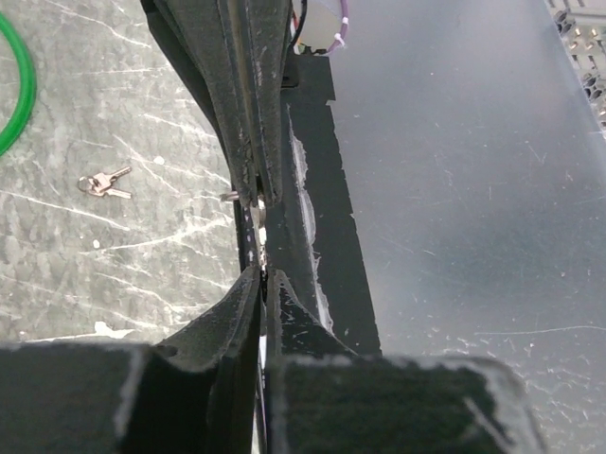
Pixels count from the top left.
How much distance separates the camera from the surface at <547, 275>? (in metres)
About 0.474 m
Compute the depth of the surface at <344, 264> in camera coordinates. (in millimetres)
About 421 mm
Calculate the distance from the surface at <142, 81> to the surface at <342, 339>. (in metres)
About 0.351 m
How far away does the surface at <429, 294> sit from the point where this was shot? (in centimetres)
About 43.2 cm
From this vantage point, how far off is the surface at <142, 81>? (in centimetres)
About 44.9 cm
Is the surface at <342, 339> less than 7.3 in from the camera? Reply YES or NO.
NO
